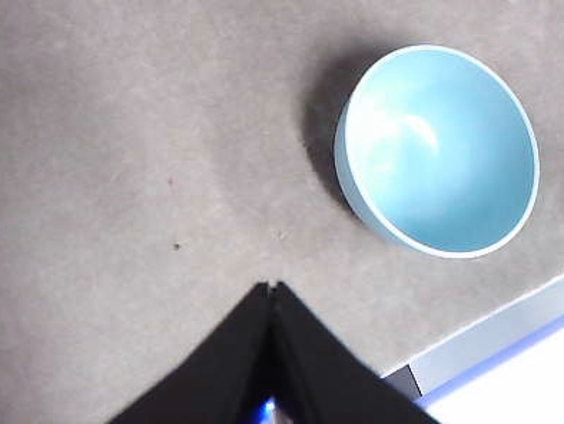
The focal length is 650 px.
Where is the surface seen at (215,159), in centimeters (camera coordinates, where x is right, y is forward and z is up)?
(-3.8, 36.7, 3.0)

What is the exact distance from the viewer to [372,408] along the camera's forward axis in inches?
3.32

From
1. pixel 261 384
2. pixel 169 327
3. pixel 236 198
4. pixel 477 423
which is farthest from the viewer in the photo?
pixel 477 423

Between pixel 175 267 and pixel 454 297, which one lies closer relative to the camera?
pixel 175 267

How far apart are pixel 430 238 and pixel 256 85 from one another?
13.4cm

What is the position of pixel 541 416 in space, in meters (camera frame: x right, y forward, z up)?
(0.159, 0.411, -0.124)

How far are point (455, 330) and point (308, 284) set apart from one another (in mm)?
99

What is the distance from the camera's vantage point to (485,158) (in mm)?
392

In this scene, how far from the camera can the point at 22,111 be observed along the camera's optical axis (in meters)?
0.335

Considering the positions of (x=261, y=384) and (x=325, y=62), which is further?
(x=325, y=62)

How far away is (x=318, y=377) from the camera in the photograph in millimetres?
93

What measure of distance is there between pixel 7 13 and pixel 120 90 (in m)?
0.071

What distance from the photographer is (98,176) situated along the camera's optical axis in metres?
0.342

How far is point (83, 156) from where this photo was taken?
0.342m

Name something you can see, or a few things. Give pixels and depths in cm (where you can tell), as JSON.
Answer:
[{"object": "pale strip", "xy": [560, 308]}, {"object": "empty bowl", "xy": [438, 151], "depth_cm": 40.6}]

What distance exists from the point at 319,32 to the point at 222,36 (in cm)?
6.5

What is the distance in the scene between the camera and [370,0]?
0.422m

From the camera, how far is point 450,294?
1.327ft
